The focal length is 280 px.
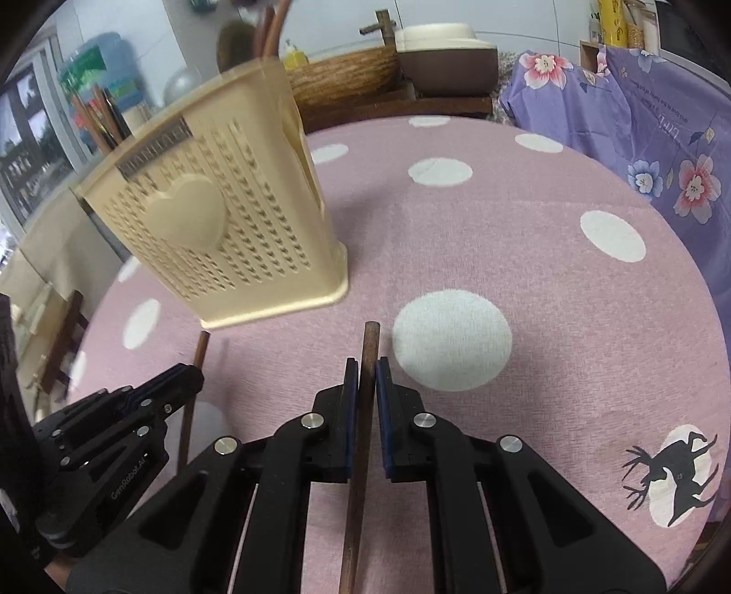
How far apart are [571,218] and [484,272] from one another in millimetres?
113

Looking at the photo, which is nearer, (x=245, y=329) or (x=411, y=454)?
(x=411, y=454)

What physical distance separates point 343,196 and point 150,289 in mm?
268

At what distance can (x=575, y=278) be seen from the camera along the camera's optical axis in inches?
6.18

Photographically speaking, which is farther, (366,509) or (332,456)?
(366,509)

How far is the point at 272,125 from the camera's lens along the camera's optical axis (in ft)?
0.33

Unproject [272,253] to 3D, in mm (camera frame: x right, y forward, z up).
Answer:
(-56, 160, 25)

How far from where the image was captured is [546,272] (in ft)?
0.55

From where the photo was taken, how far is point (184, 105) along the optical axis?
80 millimetres

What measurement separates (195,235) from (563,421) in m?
0.22

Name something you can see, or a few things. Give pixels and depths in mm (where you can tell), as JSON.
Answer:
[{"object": "wicker basket", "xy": [343, 78], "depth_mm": 532}, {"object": "purple floral cloth", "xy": [640, 119]}]

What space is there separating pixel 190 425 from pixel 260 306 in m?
0.10

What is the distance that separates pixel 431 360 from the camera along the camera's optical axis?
0.496 ft

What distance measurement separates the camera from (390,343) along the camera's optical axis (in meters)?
0.16

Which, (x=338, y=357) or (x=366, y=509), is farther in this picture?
(x=338, y=357)

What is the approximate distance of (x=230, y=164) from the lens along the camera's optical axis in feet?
0.36

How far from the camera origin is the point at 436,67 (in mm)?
430

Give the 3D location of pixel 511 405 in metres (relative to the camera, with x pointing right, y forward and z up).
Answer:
(0.074, 0.123, -0.057)
